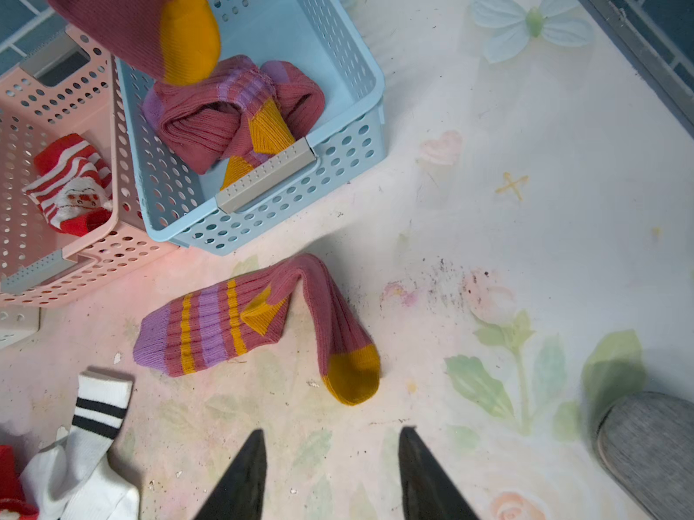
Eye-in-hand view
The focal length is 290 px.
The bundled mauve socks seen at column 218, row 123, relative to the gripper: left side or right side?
left
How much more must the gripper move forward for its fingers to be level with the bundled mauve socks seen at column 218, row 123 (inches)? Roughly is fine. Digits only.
11
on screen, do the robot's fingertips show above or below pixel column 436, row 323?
below
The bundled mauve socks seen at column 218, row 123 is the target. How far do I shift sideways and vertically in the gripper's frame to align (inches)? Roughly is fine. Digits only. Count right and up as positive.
(-4, 3)
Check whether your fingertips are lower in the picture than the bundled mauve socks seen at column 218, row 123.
yes
